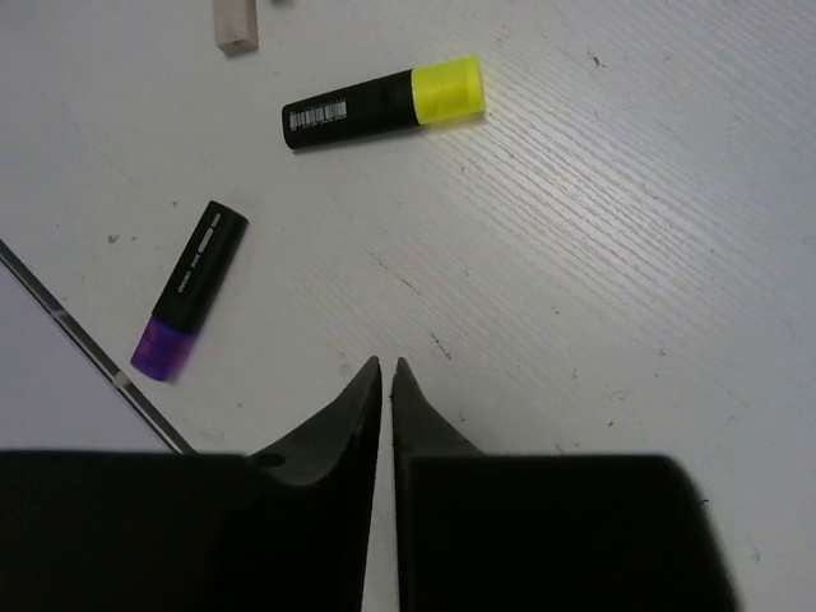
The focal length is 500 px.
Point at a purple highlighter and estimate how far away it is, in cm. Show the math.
Location: (185, 300)
Edge pixels: (149, 375), (229, 210)
Size in the image = sqrt((229 - 149)^2 + (375 - 210)^2) = 183 px
Real size ≈ 10.3 cm
Depth = focal length * real size / size in the image = 500 * 10.3 / 183 = 28.1 cm
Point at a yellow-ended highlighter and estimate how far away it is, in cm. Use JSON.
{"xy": [440, 92], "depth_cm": 23.4}
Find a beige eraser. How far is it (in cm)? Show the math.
Location: (236, 18)
Edge pixels: (214, 28), (256, 26)
Size in the image = sqrt((256 - 214)^2 + (28 - 26)^2) = 42 px
Real size ≈ 2.3 cm
Depth = focal length * real size / size in the image = 500 * 2.3 / 42 = 27.4 cm
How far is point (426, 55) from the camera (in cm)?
25.2
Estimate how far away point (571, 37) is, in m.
0.234
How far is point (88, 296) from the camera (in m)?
0.308
